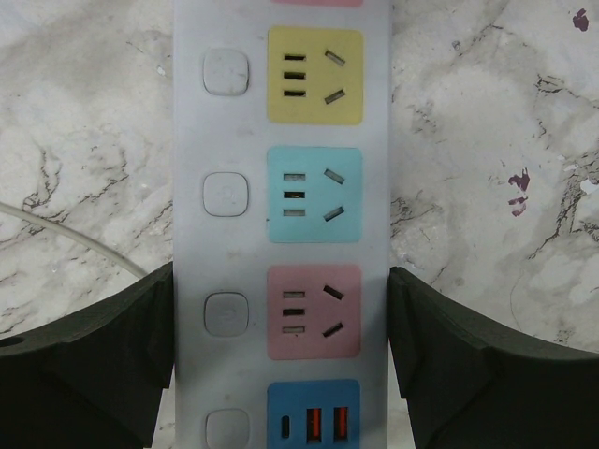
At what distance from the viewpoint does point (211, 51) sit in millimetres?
124

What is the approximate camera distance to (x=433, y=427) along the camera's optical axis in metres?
0.10

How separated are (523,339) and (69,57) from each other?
0.19 metres

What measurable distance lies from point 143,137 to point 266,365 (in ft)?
0.35

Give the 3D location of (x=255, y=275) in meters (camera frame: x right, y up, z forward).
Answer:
(-0.016, -0.016, 0.127)

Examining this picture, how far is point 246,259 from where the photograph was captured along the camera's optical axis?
12.7 cm

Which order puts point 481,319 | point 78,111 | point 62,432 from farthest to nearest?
point 78,111 → point 481,319 → point 62,432

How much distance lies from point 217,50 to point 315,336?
4.10 inches

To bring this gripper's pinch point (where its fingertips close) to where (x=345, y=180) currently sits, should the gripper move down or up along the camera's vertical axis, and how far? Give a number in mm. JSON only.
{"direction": "up", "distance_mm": 36}

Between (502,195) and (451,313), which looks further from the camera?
(502,195)

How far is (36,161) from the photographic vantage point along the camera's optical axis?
5.98 inches

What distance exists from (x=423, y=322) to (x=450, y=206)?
78 mm

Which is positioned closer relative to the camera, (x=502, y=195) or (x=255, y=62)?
(x=255, y=62)

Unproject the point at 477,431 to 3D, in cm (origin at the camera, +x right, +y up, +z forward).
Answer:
(3.6, -4.2, 7.5)

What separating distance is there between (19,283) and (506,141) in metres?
0.22

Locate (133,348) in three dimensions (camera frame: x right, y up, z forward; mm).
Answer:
(-47, -33, 101)

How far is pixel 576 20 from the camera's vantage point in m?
0.17

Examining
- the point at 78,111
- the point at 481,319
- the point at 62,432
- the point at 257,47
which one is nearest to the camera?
the point at 62,432

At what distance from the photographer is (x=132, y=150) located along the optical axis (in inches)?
6.09

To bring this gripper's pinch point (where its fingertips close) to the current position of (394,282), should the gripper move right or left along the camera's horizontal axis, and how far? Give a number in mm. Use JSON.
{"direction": "right", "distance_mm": 39}

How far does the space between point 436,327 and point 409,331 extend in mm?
24

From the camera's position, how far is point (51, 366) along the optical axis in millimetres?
67

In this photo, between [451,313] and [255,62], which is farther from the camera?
[255,62]

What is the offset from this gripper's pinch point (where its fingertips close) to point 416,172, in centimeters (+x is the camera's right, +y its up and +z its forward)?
(5.8, 4.4, 1.5)

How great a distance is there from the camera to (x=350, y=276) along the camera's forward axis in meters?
0.13

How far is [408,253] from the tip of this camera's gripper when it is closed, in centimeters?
5.7

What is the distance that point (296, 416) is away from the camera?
12.9 cm
